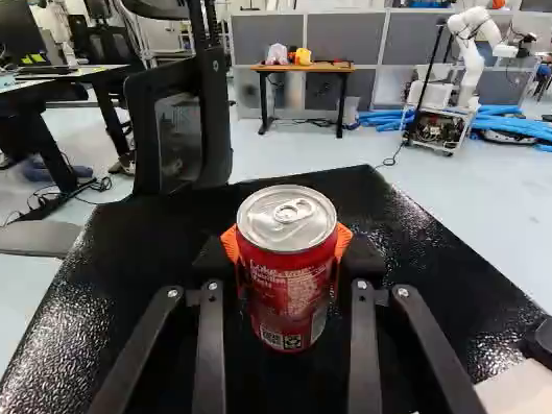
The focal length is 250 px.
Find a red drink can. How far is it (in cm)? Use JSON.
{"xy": [286, 222], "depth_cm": 12.9}
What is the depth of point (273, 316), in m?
0.146
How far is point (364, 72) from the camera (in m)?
2.898
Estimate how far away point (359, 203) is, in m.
0.376
